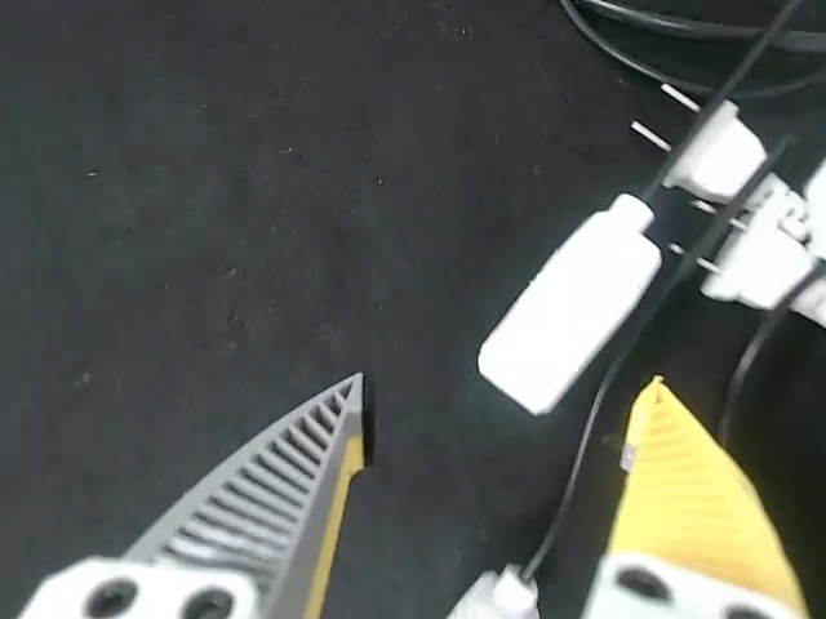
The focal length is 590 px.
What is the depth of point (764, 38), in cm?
15.2
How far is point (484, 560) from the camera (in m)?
0.164
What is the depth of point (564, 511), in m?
0.160
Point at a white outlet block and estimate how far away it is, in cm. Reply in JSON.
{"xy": [568, 311], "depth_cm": 13.2}
